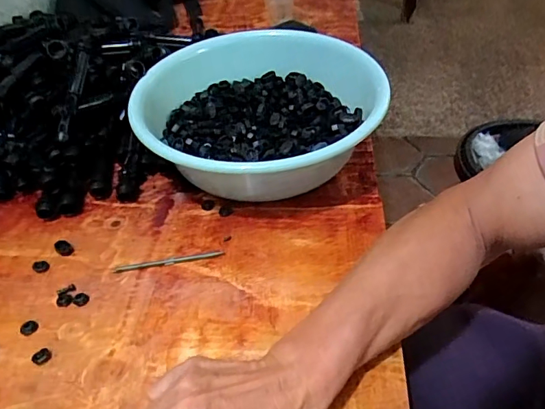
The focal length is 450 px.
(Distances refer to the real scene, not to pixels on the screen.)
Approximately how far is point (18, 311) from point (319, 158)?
33.3 cm

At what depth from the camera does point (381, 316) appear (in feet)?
1.172

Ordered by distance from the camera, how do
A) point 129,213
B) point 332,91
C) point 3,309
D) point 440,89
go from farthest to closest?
point 440,89, point 332,91, point 129,213, point 3,309

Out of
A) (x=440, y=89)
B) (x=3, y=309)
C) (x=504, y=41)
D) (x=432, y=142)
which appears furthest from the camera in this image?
(x=504, y=41)

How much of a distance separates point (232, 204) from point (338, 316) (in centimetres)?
21.7

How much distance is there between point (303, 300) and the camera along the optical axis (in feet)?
1.412

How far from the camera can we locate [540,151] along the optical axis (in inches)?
13.22

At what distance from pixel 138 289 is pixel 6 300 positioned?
13.3 centimetres

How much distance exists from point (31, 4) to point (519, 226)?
0.851 meters

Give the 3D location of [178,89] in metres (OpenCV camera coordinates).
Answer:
(-0.127, -0.155, 0.603)

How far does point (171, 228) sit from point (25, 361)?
0.624 ft

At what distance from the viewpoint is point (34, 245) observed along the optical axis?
1.645 ft

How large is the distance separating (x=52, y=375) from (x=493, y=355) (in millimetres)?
426

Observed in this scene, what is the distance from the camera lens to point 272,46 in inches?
24.92

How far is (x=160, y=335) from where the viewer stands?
1.349ft

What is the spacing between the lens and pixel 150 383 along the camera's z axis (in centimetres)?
38.0

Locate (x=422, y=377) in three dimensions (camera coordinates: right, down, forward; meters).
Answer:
(0.156, 0.180, 0.465)

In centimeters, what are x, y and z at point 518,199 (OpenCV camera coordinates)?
(19.1, -0.4, 34.7)

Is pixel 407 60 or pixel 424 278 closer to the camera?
pixel 424 278

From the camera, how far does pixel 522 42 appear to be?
6.533 ft

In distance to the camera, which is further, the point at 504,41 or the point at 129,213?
the point at 504,41

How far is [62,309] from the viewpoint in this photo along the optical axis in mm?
437

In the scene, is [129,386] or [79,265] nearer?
[129,386]
